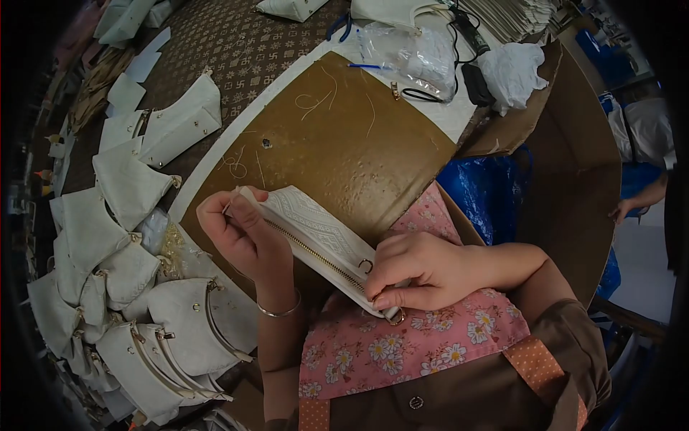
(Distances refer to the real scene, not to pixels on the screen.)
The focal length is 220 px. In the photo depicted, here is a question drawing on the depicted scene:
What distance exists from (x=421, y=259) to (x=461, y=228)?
431mm

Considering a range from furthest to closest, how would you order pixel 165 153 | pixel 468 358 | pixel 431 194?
pixel 431 194 → pixel 165 153 → pixel 468 358

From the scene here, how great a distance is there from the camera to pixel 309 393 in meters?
0.164

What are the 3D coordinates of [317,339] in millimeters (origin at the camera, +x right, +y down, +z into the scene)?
(-35, 144, 236)

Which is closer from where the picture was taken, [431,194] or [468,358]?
[468,358]

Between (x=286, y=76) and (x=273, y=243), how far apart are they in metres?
0.357

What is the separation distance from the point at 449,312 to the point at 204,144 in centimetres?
48.8

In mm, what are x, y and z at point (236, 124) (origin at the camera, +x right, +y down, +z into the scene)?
(-212, -182, 357)

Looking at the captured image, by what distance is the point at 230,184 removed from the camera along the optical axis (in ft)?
1.169

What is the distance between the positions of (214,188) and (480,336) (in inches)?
17.67

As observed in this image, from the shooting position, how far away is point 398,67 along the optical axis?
0.351m

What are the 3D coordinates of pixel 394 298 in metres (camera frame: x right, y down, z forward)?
(0.044, 0.073, 0.191)

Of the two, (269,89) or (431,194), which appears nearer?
(269,89)

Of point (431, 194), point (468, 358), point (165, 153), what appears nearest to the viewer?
point (468, 358)

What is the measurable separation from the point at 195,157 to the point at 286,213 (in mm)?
296

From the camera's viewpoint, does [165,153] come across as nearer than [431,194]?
Yes

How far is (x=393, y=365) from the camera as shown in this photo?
6.30 inches

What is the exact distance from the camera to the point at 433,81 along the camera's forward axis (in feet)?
1.166

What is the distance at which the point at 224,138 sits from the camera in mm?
357

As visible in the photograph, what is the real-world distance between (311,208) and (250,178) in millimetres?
147

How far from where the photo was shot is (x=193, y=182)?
356mm

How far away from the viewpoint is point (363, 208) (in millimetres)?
365

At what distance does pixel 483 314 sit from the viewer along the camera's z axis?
0.165 meters
